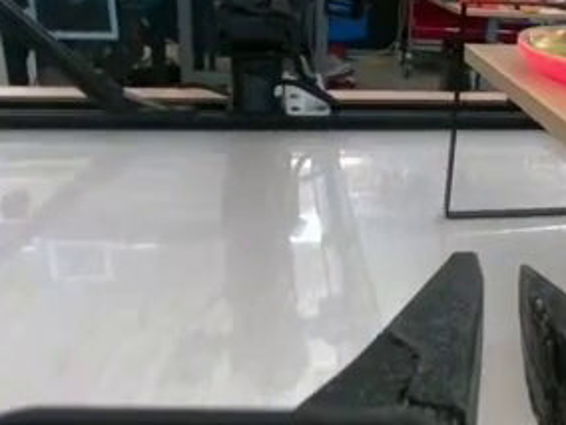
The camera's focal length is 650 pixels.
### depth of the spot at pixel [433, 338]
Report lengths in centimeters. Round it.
Estimated at 7 cm.

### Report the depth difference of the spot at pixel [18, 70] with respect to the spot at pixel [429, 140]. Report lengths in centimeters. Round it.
The spot at pixel [18, 70] is farther by 203 cm.

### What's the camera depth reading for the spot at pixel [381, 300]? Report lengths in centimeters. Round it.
Depth: 42 cm.

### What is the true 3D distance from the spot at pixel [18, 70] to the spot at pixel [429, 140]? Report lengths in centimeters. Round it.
Best guess: 238 cm.

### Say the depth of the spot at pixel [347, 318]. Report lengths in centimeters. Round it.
Around 40 cm.

